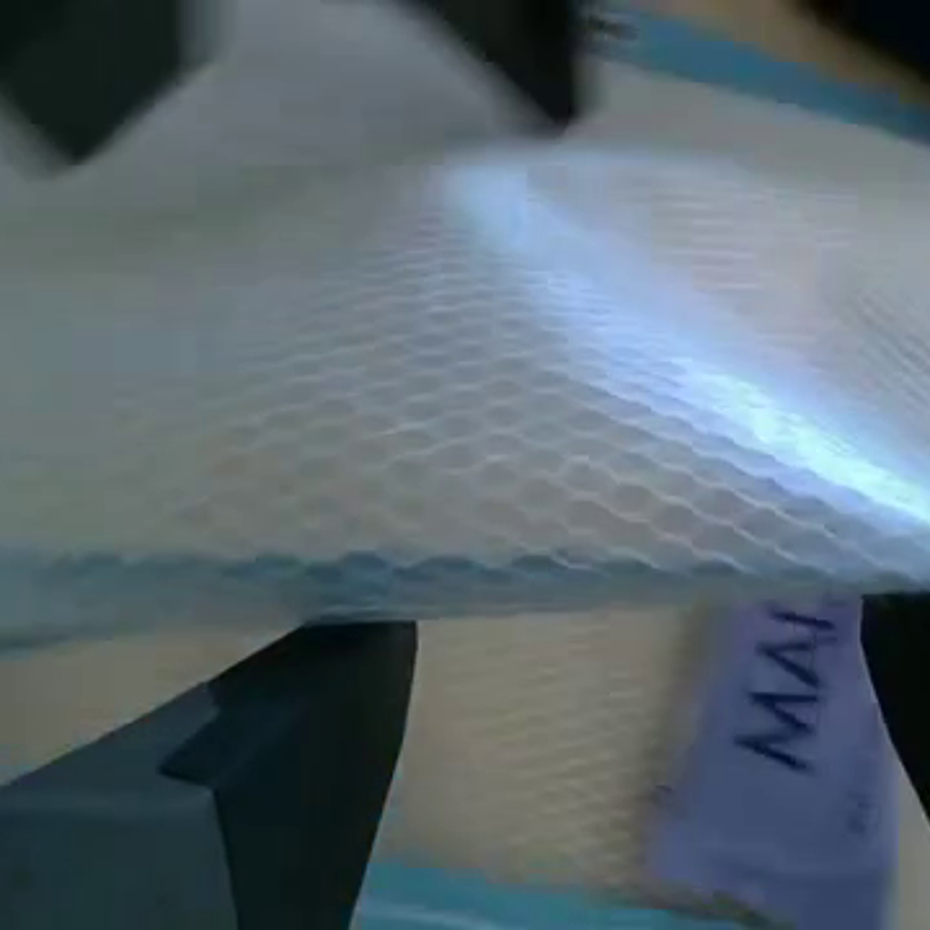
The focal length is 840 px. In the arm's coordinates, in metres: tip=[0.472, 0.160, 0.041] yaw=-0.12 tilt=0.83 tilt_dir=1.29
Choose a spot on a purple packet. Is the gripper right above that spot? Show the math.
Purple packet: at (791, 711)
Going straight down, the gripper lands at: (577, 690)
Offset right in the picture ≈ 0.042 m
Offset up in the picture ≈ -0.002 m
Picture right, in the arm's axes = (cos(yaw), sin(yaw)) = (cos(-0.12), sin(-0.12)) = (0.993, -0.120)
Picture up, in the arm's axes = (-sin(yaw), cos(yaw)) = (0.120, 0.993)
Move = offset right · picture right + offset up · picture up = 0.042 · (0.993, -0.120) + (-0.002) · (0.120, 0.993) = (0.041, -0.007) m
Target = tip + move = (0.472, 0.160) + (0.041, -0.007) = (0.513, 0.153) m
Length of the move = √(0.041² + (-0.007)²) = 0.042 m
Lined up (within 0.02 m)? 0.042 ≥ 0.02, so no
